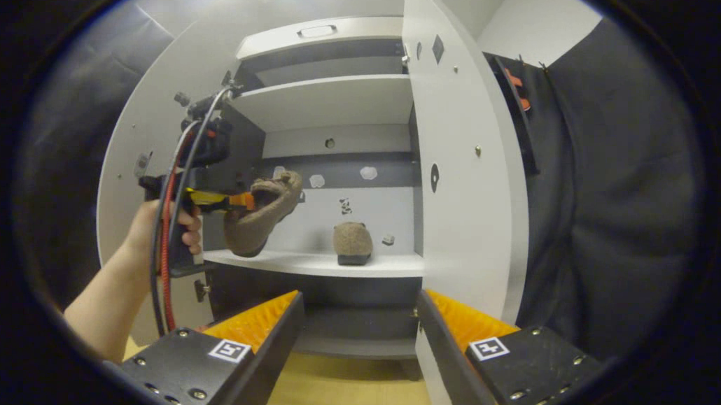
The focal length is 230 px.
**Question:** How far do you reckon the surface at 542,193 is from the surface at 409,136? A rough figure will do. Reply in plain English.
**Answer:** Between the surface at 542,193 and the surface at 409,136, the distance is 60 centimetres.

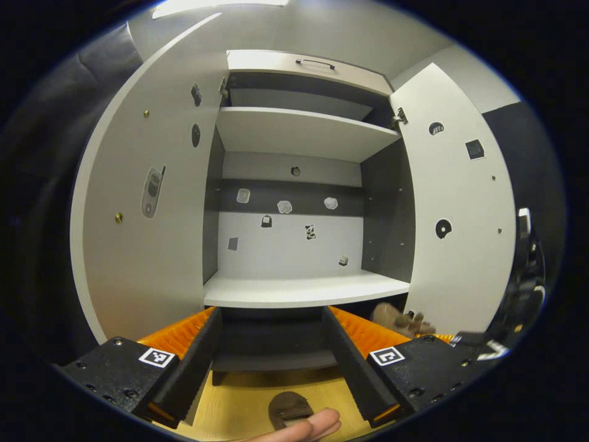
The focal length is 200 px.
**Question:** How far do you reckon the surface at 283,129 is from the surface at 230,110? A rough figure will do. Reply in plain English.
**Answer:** Between the surface at 283,129 and the surface at 230,110, the distance is 15 centimetres.

